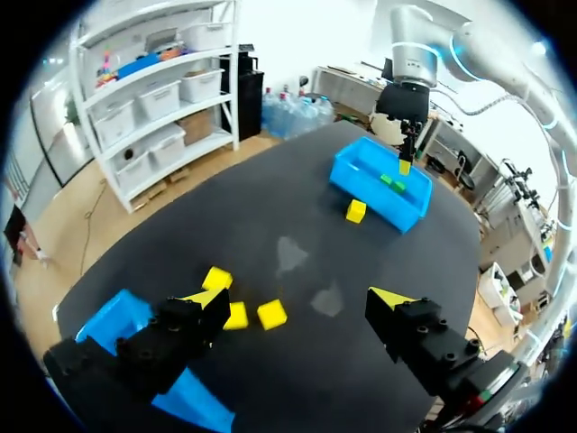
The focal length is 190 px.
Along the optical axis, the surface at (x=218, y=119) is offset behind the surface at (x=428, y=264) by 1176 millimeters.
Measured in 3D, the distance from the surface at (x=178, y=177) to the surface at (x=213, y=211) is 1294 millimeters.
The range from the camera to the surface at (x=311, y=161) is 481 millimeters.
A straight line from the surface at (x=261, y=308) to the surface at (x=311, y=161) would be 379 millimeters long.
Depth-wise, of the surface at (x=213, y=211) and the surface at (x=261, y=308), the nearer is the surface at (x=261, y=308).
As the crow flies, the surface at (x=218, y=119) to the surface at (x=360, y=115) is 1910 millimeters.
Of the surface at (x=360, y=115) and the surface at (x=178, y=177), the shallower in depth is the surface at (x=178, y=177).
